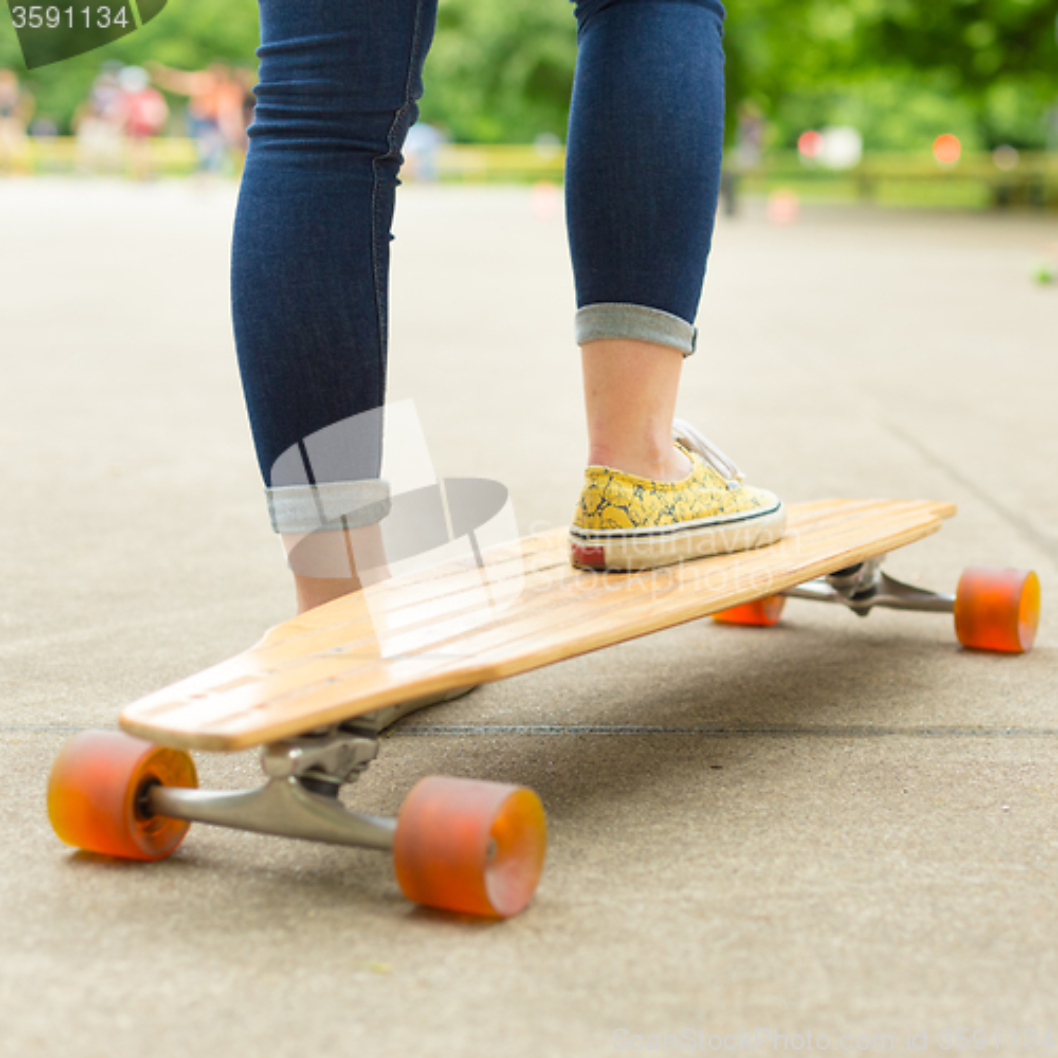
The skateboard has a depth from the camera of one hundred forty centimetres.
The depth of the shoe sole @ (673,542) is one hundred sixty-one centimetres.
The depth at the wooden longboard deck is one hundred forty-six centimetres.
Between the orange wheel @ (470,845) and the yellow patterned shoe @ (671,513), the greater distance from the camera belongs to the yellow patterned shoe.
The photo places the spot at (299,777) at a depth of one hundred thirty-six centimetres.
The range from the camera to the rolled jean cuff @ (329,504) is one hundred fifty-five centimetres.
